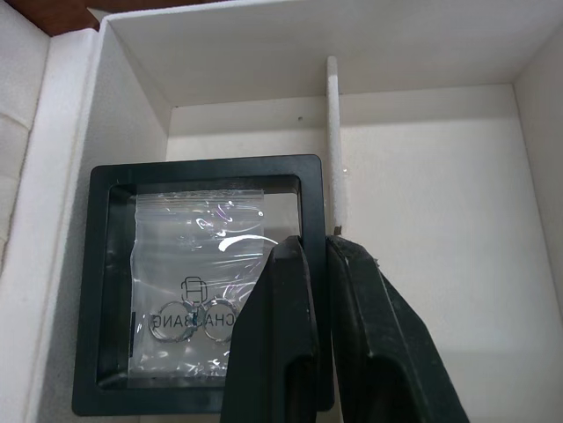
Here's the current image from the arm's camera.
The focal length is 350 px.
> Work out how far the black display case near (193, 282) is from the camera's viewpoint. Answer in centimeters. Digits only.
9.8
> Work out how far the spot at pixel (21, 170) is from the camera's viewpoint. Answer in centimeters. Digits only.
11.3
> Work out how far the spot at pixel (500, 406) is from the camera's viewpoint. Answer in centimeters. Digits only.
11.3
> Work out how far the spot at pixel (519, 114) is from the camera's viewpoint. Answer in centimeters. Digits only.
13.9
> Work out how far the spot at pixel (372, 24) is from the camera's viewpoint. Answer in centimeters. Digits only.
11.1
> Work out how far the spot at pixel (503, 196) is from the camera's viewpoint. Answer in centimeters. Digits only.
13.1
